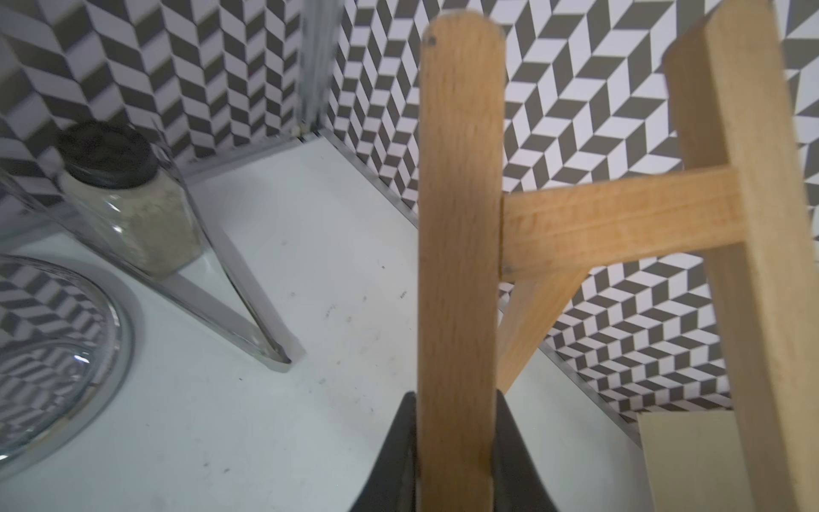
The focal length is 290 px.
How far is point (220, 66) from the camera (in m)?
0.333
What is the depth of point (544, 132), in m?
0.339
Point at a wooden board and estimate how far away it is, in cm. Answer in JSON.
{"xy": [462, 45], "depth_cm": 6.5}
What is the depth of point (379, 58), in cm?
39.4
